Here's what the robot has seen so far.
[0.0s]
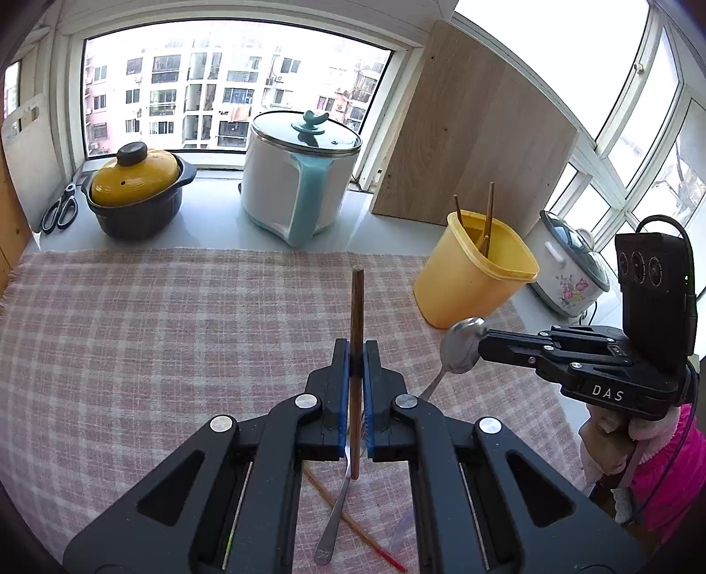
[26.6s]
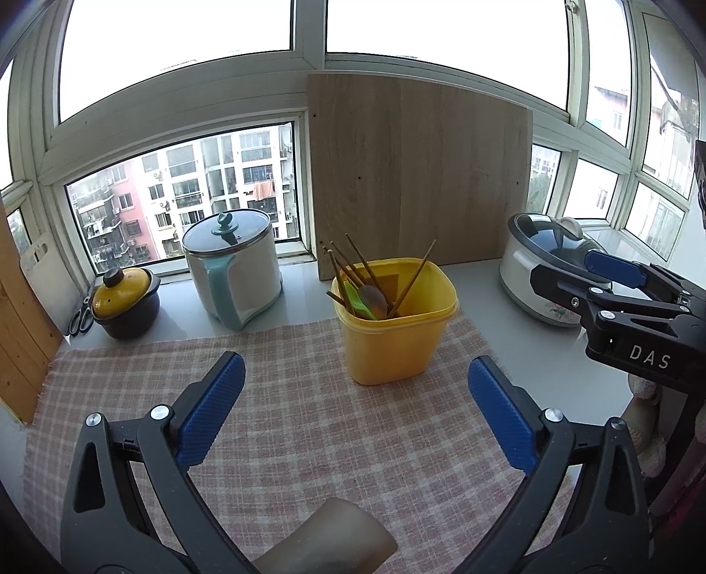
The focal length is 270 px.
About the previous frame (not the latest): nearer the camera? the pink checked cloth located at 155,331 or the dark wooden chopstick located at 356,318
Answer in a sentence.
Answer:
It's the dark wooden chopstick.
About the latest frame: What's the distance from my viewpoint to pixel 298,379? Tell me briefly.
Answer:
Estimated at 36.9 cm.
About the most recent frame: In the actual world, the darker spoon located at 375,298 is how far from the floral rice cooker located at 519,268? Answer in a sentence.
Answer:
It comes to 31.0 cm.
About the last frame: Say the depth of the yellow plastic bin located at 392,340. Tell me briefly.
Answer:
Somewhere near 29.3 cm.
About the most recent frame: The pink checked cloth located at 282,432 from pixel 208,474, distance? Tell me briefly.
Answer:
Close to 11.9 cm.
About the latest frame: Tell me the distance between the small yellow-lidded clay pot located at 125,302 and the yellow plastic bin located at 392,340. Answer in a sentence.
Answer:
It's about 46.5 cm.
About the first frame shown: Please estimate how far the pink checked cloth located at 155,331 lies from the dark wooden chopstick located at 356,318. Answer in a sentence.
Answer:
They're about 25.3 cm apart.
